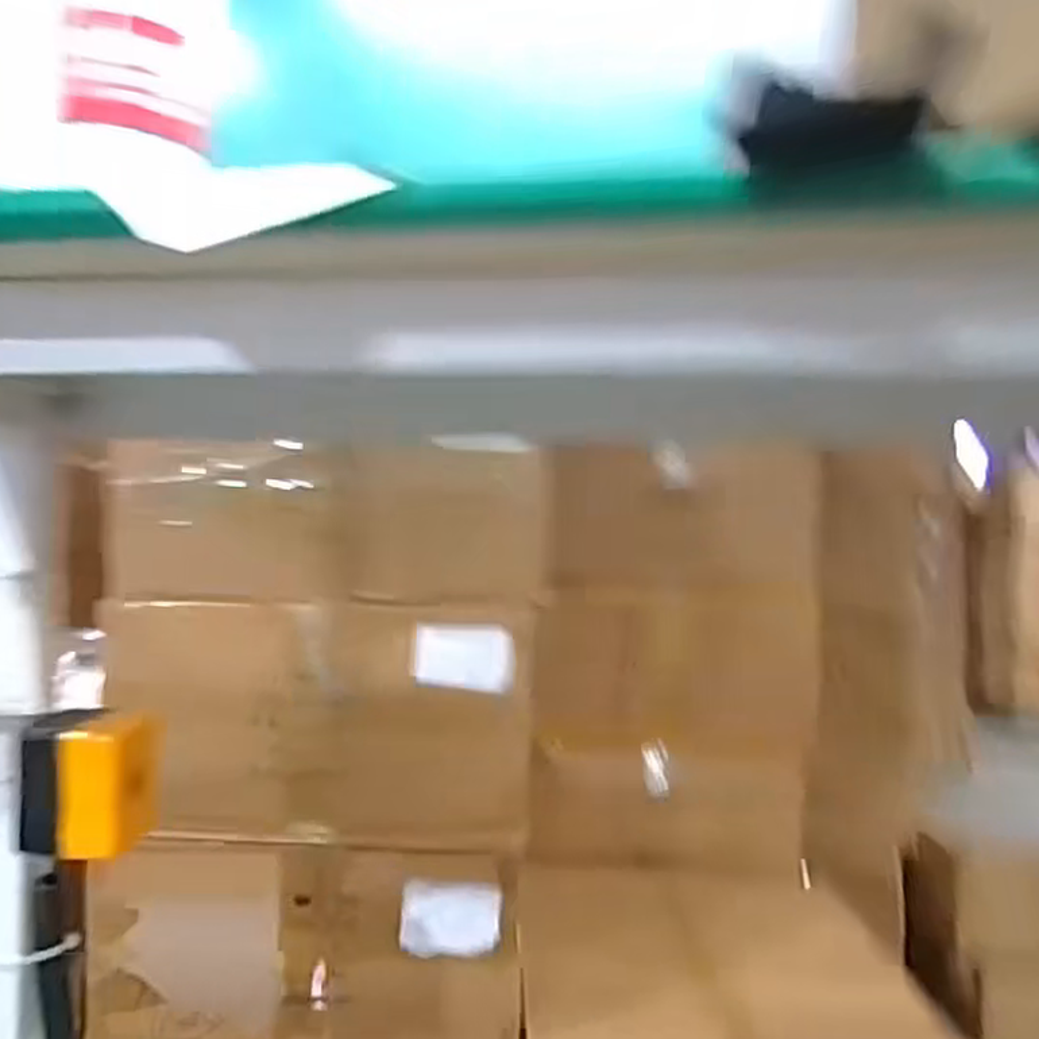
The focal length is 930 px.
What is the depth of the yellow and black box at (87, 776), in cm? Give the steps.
Edges: (87, 709), (87, 861)
Physical size: about 9.7 cm
Size in pixels = 861 - 709 = 152 px
Depth = focal length * physical size / size in pixels = 930 * 9.7 / 152 = 59.3 cm
